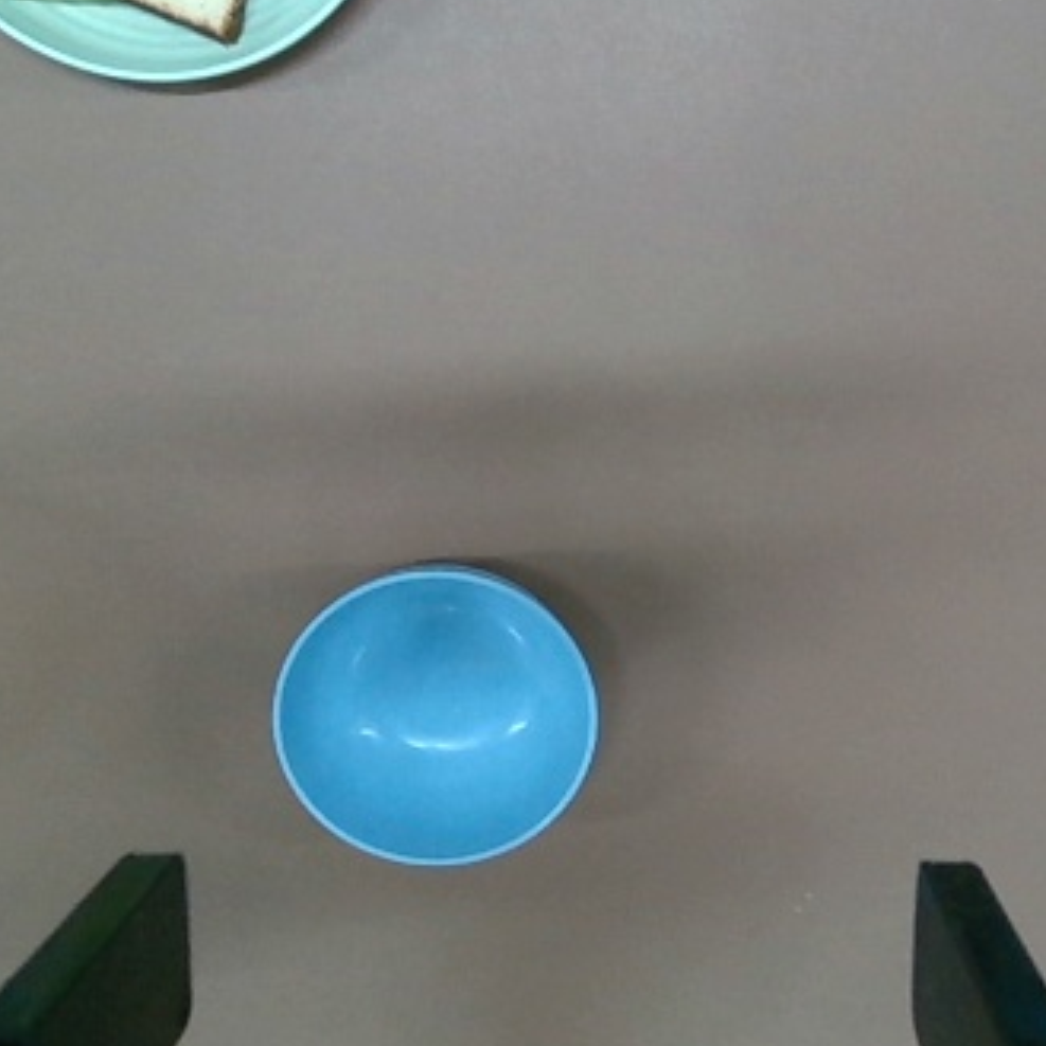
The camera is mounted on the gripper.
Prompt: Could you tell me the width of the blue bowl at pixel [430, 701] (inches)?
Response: 5.3 inches

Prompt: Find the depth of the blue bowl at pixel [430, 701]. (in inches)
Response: 22.1 inches

